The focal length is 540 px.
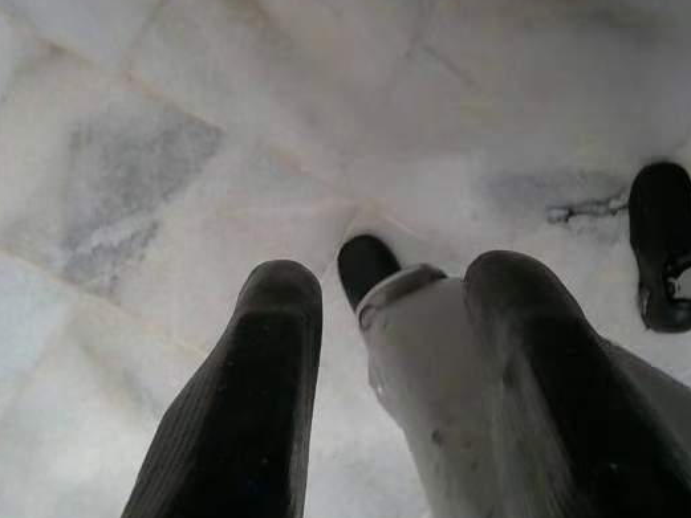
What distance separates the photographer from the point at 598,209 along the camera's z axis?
613 mm

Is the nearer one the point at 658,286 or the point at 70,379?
the point at 658,286

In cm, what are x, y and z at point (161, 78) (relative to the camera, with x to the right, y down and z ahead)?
(-21.2, -20.8, 62.5)

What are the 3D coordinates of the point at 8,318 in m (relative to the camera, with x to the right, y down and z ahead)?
(-0.410, 0.073, 0.664)

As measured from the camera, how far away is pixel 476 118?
1.994 ft

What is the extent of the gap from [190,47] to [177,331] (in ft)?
1.091

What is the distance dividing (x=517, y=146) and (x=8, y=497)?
76.1 centimetres

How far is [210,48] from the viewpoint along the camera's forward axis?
2.029 feet

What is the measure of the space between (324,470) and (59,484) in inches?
13.20

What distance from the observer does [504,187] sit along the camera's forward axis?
615 mm

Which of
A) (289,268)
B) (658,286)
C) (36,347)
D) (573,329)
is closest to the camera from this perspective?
(573,329)

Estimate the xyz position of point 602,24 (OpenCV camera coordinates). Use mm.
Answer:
(287, -262, 592)

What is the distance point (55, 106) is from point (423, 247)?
46.1 centimetres

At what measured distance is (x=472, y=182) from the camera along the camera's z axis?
24.23 inches

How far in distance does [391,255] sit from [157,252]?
277 mm

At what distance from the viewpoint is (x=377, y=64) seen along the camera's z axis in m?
0.609

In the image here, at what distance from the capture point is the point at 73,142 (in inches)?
25.11

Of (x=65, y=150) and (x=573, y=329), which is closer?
(x=573, y=329)

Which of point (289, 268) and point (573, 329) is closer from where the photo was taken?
point (573, 329)

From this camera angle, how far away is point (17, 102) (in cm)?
63.8

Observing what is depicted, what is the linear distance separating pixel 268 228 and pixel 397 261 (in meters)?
0.155

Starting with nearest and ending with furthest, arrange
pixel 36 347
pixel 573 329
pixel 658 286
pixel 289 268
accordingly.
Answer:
pixel 573 329
pixel 289 268
pixel 658 286
pixel 36 347

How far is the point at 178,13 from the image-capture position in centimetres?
61.8
